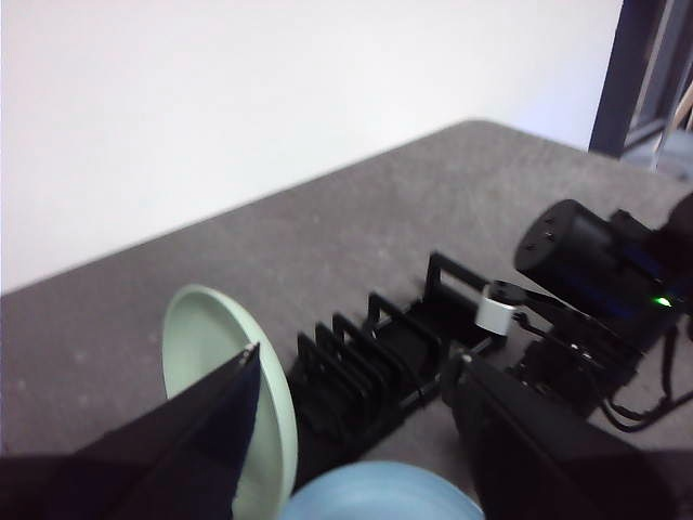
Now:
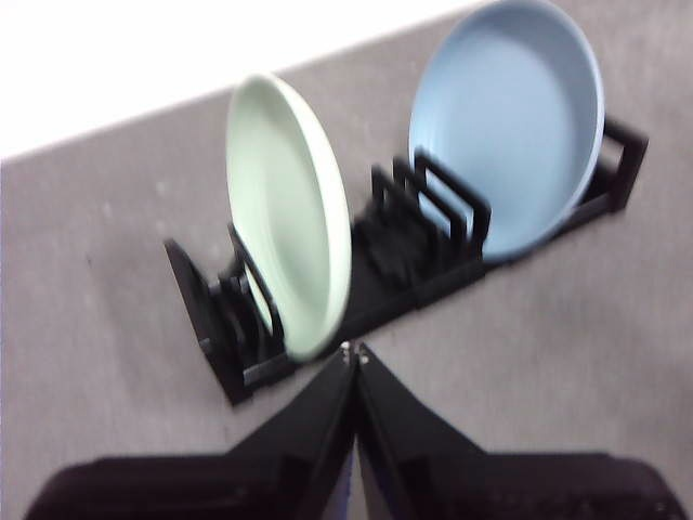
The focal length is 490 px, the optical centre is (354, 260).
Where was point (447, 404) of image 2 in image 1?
out of view
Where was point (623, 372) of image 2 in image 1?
hidden
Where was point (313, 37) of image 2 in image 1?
[223, 194]
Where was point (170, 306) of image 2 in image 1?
hidden
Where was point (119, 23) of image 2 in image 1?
[33, 197]
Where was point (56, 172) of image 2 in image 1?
out of view
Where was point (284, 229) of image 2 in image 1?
hidden
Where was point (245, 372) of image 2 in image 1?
out of view
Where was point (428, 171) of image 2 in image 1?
[346, 332]
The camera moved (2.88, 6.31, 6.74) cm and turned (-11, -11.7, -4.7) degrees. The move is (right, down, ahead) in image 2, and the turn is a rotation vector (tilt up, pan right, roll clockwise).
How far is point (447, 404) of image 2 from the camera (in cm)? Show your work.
Same point in image 1: out of view, so can't triangulate
Estimated depth ≈ 36.7 cm
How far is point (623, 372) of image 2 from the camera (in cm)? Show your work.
Same point in image 1: hidden, so can't triangulate
Estimated depth ≈ 36.6 cm
